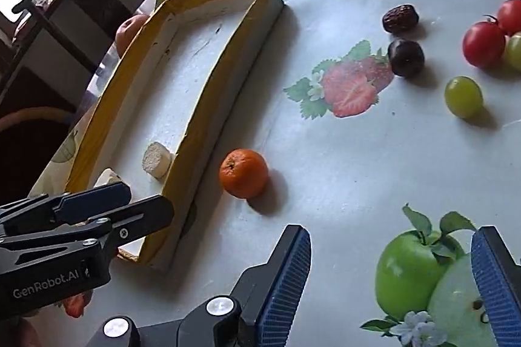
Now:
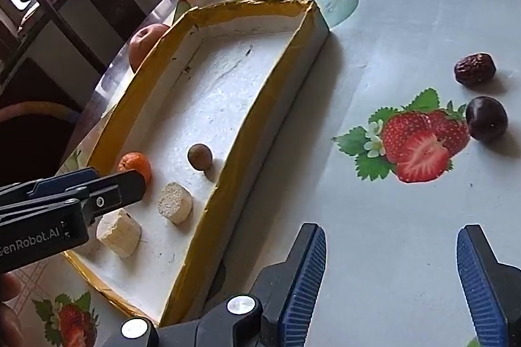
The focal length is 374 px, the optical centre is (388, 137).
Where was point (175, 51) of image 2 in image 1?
[155, 37]
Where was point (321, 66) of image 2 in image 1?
[277, 33]
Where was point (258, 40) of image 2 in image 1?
[226, 19]
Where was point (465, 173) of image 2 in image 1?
[389, 104]
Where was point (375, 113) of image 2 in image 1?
[317, 65]
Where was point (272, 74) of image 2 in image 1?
[230, 42]
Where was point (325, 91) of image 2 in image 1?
[279, 53]
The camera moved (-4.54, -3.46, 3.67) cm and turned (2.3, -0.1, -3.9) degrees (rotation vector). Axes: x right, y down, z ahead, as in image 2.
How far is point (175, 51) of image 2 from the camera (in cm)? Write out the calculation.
Same point in image 1: (155, 37)
Lens distortion: too large to triangulate
Estimated depth ≈ 36.3 cm
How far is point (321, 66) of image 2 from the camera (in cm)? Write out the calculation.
Same point in image 1: (277, 33)
Lens distortion: too large to triangulate
Estimated depth ≈ 31.4 cm
